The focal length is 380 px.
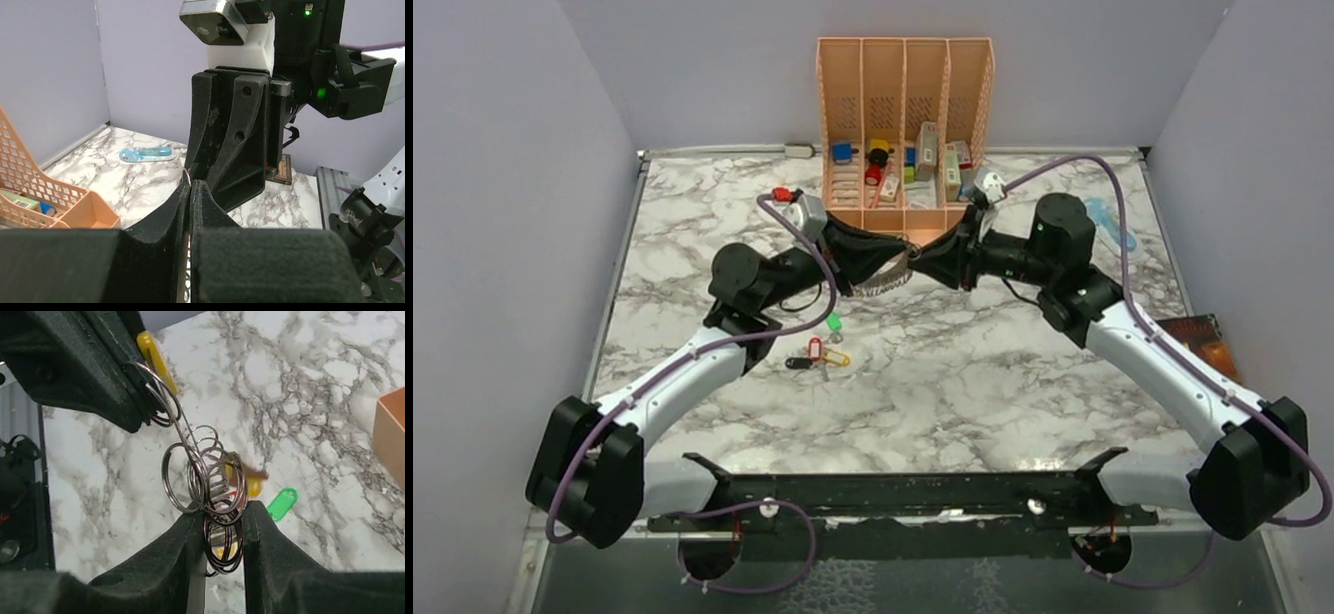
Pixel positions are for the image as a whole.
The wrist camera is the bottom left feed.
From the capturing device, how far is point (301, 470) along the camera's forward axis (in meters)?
0.464

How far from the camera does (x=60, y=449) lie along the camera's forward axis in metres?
0.600

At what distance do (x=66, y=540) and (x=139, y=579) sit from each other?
1.531 feet

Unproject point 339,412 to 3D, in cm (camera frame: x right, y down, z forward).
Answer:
(18.5, -6.9, 49.7)

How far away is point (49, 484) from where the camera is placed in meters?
0.566

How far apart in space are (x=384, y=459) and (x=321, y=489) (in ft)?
0.271

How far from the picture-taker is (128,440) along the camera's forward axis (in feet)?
1.874

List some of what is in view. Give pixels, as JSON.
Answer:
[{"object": "yellow band", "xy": [150, 350]}]

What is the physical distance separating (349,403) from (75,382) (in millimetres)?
432

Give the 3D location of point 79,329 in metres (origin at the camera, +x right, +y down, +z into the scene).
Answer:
(-0.036, -0.040, 0.117)

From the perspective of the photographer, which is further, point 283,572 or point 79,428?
point 79,428

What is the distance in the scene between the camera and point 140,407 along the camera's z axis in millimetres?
115

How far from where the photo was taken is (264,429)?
0.515 meters

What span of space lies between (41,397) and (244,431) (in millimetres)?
381

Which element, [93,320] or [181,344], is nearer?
[93,320]

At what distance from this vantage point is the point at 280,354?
58.6cm

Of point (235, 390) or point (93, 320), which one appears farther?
point (235, 390)

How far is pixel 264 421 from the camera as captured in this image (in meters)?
0.522
